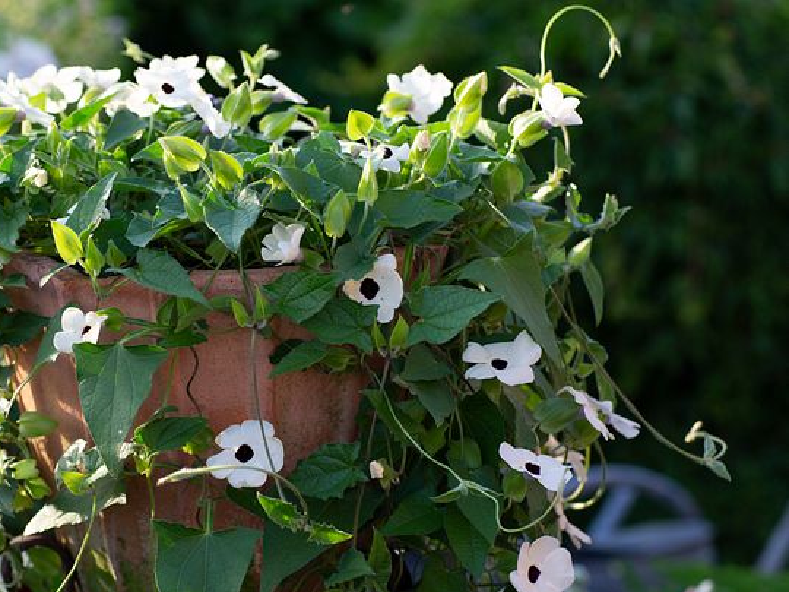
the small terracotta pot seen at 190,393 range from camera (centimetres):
105.5
